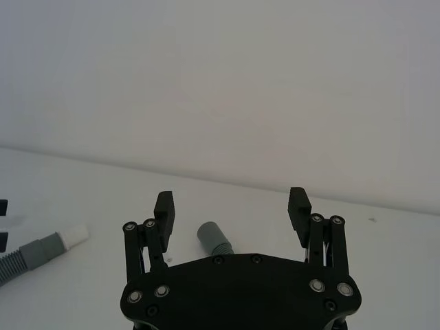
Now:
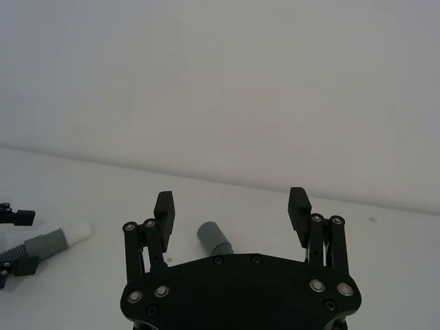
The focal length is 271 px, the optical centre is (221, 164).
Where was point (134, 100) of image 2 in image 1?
[131, 100]
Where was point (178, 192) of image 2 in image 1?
[178, 192]
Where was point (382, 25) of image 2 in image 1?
[382, 23]
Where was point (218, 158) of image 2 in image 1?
[217, 158]
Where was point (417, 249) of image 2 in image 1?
[417, 249]
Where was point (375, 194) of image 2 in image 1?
[374, 193]
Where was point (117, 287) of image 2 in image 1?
[116, 288]
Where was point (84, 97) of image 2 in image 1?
[80, 97]
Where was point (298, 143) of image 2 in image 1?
[297, 143]
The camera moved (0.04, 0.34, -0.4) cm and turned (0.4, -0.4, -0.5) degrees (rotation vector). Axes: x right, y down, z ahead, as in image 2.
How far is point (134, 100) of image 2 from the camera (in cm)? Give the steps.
Match in image 1: (131, 100)
Lens distortion: small
With the camera's turn undone = (131, 100) rotated by (-0.4, 0.4, 0.5) degrees = (134, 101)
Parallax in y = 101 - 100 = 1 px, too small to triangulate
Depth by eye ≈ 42.0 cm
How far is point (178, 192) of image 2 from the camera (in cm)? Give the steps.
Match in image 1: (178, 192)
Lens distortion: small
With the camera's turn undone = (178, 192) rotated by (-0.4, 0.4, 0.5) degrees = (180, 194)
Parallax in x = 180 - 178 = 2 px, too small to triangulate
Depth by eye ≈ 39.9 cm
